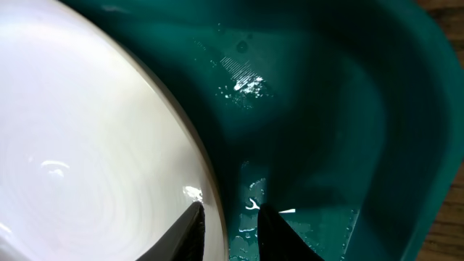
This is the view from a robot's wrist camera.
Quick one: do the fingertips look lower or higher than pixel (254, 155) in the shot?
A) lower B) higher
A
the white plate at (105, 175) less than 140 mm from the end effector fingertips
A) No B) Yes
B
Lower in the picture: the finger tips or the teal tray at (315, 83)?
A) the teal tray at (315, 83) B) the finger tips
B
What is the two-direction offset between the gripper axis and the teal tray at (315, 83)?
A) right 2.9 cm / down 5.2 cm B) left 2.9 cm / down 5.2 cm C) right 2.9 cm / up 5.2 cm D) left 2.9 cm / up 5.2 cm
C
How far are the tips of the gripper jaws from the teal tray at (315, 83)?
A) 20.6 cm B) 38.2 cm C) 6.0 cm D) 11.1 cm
C
